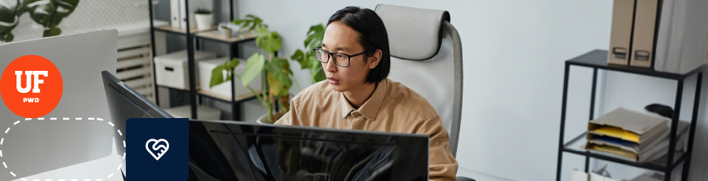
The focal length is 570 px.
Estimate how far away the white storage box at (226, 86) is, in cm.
306.8
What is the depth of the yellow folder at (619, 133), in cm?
190.2
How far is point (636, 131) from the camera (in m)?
1.921
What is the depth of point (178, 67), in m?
3.186
